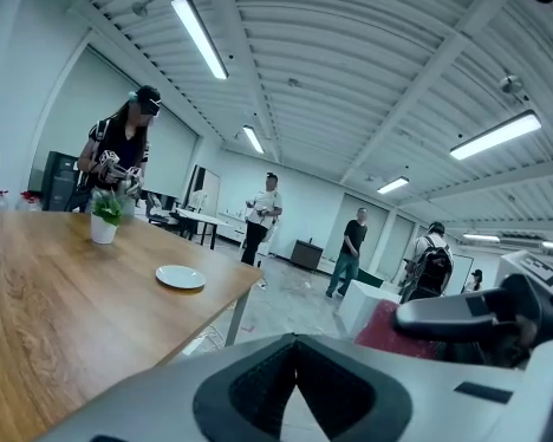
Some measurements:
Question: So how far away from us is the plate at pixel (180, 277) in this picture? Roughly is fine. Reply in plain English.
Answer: The camera sees the plate at pixel (180, 277) at a depth of 20 inches.

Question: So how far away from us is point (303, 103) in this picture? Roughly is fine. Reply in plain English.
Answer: The camera sees point (303, 103) at a depth of 101 inches.

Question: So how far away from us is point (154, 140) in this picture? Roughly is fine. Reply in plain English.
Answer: The camera sees point (154, 140) at a depth of 130 inches.

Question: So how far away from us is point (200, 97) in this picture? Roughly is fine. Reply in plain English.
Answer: The camera sees point (200, 97) at a depth of 127 inches.

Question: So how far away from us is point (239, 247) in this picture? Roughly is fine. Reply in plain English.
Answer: The camera sees point (239, 247) at a depth of 190 inches.

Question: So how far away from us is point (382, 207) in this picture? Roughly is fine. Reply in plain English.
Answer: The camera sees point (382, 207) at a depth of 183 inches.

